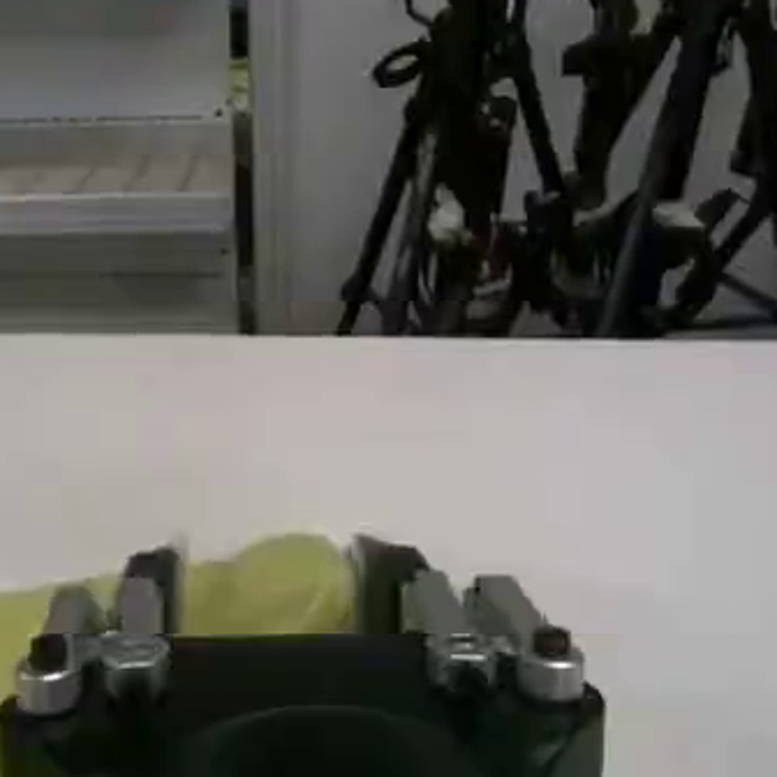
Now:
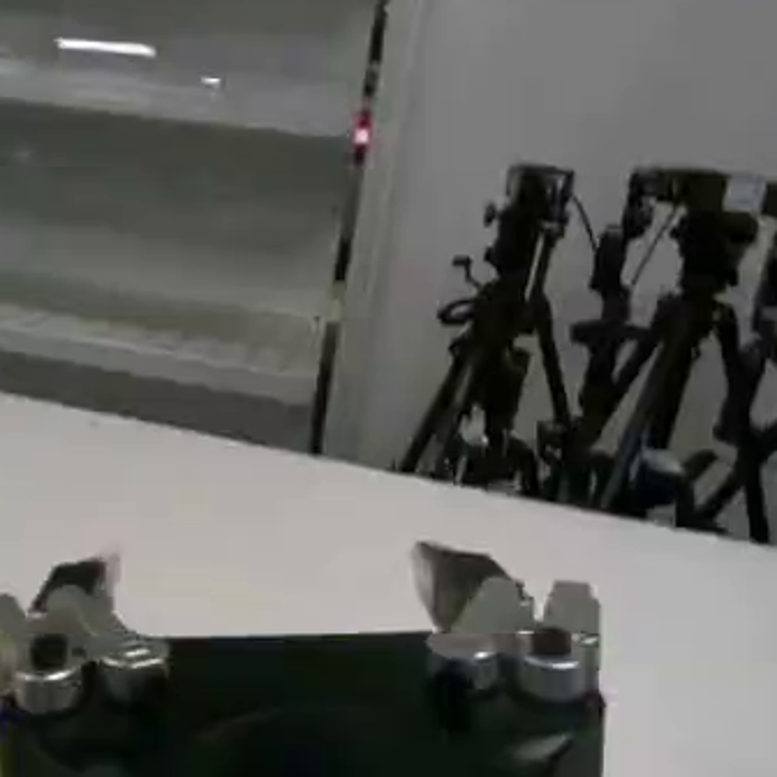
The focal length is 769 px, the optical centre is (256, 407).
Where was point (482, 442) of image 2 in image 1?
[460, 237]
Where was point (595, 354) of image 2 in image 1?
[590, 87]
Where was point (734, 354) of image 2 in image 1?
[762, 54]
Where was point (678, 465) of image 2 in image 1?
[694, 216]
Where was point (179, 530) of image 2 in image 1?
[17, 599]
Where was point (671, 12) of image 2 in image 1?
out of view
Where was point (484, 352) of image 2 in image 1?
[449, 113]
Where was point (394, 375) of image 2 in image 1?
[324, 168]
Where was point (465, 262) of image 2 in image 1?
out of view
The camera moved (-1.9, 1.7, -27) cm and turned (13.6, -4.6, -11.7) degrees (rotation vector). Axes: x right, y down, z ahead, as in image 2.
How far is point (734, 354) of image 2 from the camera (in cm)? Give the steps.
In image 1: (762, 54)
Lens distortion: small
Without the rotation = (762, 54) rotated by (-13.6, 4.6, 11.7) degrees = (864, 354)
Shift in x = 864 - 734 = 130 px
Pixels from centre = 864 - 256 = 608 px
Depth = (focal length * move right - pixels from centre * move ahead) / shift = (769 * (-1.9) - 608 * (-27)) / 130 = (-1461.1 - (-16416)) / 130 = 14954.9 / 130 = 115.0 cm
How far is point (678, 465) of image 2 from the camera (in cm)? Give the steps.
In image 1: (694, 216)
Lens distortion: small
Without the rotation = (694, 216) rotated by (-13.6, 4.6, 11.7) degrees = (784, 498)
Shift in x = 784 - 678 = 106 px
Pixels from centre = 784 - 256 = 528 px
Depth = (focal length * move right - pixels from centre * move ahead) / shift = (769 * (-1.9) - 528 * (-27)) / 106 = (-1461.1 - (-14256)) / 106 = 12794.9 / 106 = 120.7 cm
